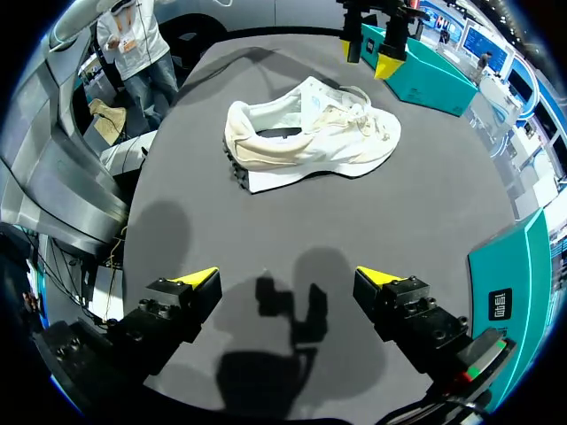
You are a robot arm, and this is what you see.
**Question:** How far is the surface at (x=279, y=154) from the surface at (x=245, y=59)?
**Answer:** 51.7 cm

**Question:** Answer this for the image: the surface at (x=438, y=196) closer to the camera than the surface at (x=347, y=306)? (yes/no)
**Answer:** no

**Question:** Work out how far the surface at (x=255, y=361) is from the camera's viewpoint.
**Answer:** 17.2 cm

